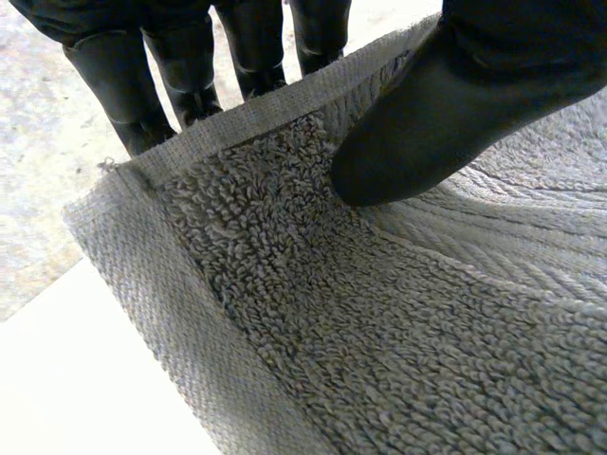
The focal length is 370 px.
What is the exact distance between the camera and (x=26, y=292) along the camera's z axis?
0.513 meters

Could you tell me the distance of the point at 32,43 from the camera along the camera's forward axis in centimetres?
46.9

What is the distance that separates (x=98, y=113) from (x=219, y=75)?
19.7cm

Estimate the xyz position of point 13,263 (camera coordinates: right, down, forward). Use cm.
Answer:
(-39.4, 4.5, 50.0)

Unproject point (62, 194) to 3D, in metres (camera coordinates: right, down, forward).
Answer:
(-0.339, -0.050, 0.516)

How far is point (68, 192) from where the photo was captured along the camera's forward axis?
520 mm

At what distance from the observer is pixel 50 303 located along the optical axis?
468 millimetres

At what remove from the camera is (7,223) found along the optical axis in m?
0.488

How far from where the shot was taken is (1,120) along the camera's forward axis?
1.530ft

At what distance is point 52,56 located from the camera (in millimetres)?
483

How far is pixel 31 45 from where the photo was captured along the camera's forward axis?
0.469m

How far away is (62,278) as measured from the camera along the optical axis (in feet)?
1.694

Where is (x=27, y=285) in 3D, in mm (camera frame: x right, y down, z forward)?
(-386, 77, 513)
